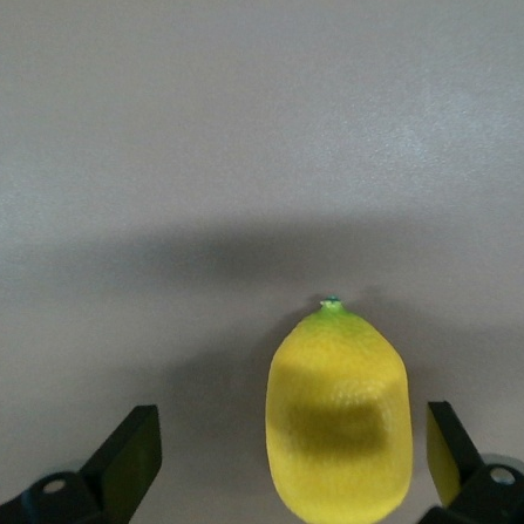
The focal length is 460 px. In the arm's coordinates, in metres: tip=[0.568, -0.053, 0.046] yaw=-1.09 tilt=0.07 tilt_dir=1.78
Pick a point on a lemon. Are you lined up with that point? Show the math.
Lemon: pixel (338, 401)
Where the gripper would land: (294, 407)
Offset right in the picture ≈ 0.015 m
Offset up in the picture ≈ 0.003 m
Picture right, in the arm's axes = (cos(yaw), sin(yaw)) = (cos(-1.09), sin(-1.09)) = (0.462, -0.887)
Picture up, in the arm's axes = (-sin(yaw), cos(yaw)) = (0.887, 0.462)
Move = offset right · picture right + offset up · picture up = 0.015 · (0.462, -0.887) + 0.003 · (0.887, 0.462) = (0.010, -0.012) m
New position = tip + move = (0.568, -0.053) + (0.010, -0.012) = (0.578, -0.065) m
Distance to move = √(0.010² + (-0.012)²) = 0.016 m
Lined up (within 0.02 m)? 0.016 < 0.02, so yes
